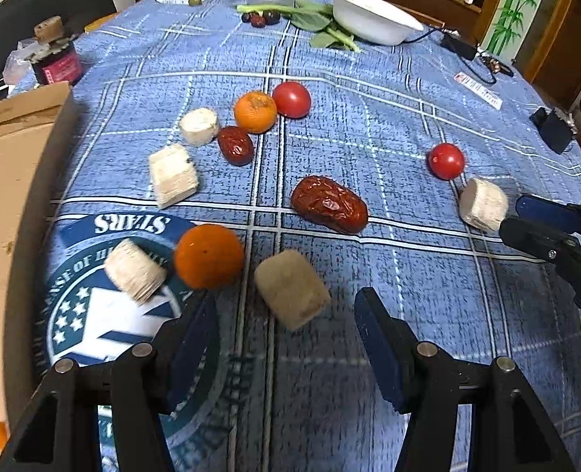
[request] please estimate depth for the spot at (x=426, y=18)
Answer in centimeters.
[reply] 65.1
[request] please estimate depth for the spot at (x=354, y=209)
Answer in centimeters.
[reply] 15.4
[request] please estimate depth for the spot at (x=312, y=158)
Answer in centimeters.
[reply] 19.7
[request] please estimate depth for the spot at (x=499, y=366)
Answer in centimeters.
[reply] 6.2
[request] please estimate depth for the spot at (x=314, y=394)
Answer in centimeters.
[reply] 12.1
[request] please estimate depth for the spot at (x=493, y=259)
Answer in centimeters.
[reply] 17.4
